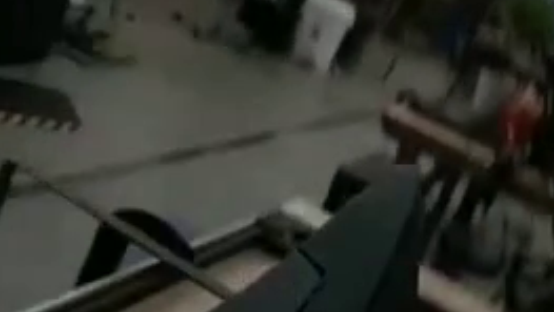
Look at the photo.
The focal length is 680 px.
Prompt: Give me the range from the camera to the point at 236,85.
Response: 4.48 metres.

Prompt: Let me know the depth of the point at 340,310.
Response: 0.06 metres.

Prompt: closer one? the point at 93,165 / the point at 527,178
Response: The point at 527,178.

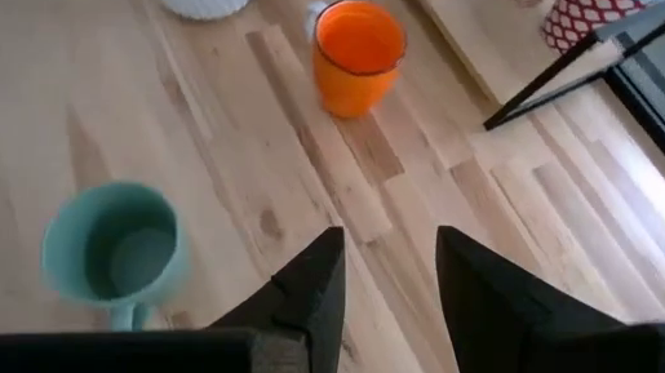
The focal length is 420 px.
Prompt: Give me the range from the camera to the point at 147,176.
Response: 0.42 metres.

Prompt: Let me know the depth of the point at 504,93.
Response: 0.45 metres.

Prompt: closer one? the point at 190,305 / the point at 280,56
Response: The point at 190,305.

